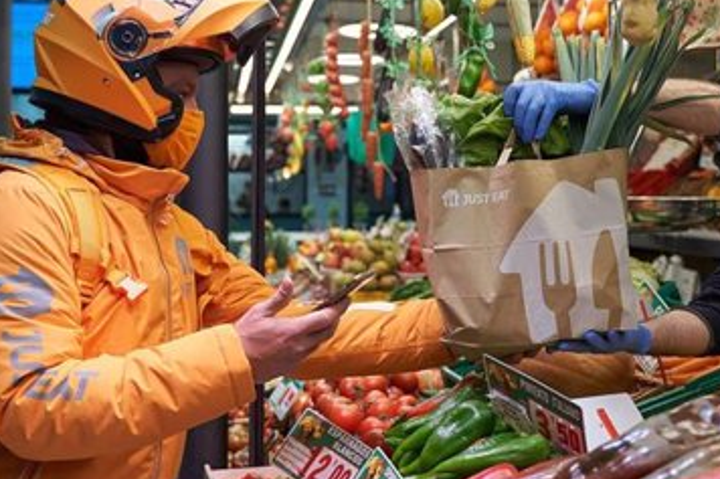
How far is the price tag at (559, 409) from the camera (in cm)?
197.1
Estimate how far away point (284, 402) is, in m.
3.58
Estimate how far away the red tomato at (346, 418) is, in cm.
313.7
